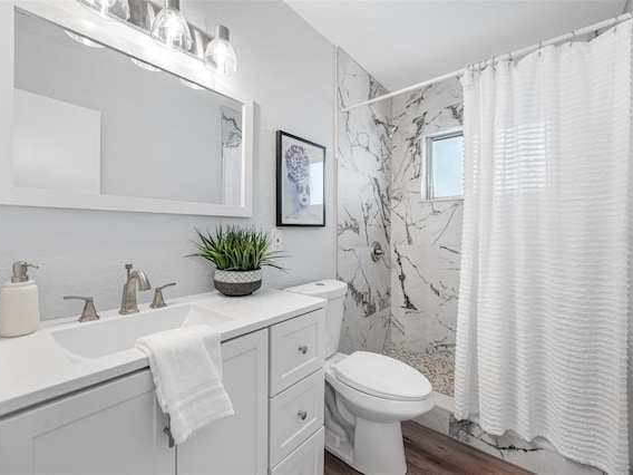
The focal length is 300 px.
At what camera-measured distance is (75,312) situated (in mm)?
952

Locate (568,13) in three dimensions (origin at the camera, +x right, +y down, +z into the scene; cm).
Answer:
(145, -129, 181)

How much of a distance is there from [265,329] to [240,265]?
14.5 inches

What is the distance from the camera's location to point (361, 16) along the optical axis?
1793 mm

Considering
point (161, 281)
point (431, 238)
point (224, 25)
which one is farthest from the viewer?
point (431, 238)

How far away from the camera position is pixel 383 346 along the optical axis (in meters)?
2.60

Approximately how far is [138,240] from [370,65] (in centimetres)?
211

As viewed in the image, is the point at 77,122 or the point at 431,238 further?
the point at 431,238

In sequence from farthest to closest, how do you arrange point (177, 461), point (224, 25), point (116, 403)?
point (224, 25) → point (177, 461) → point (116, 403)

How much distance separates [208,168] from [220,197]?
0.14 meters

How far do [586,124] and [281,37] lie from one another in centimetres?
154

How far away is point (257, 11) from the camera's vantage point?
5.02 feet

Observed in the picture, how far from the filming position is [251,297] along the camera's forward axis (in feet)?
4.24

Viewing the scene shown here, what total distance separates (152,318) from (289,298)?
53 cm

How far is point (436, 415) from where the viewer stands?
1810mm

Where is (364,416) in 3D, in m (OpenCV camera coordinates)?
(0.23, 0.86, 1.46)

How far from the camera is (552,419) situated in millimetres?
1468

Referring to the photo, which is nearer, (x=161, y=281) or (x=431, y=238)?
(x=161, y=281)

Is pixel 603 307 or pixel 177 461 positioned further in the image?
pixel 603 307

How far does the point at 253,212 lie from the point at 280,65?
2.78 ft

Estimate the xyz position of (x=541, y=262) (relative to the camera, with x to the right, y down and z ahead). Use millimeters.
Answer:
(1067, 119, 1487)

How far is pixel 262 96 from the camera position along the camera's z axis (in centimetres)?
156

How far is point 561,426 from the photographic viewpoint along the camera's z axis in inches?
55.5
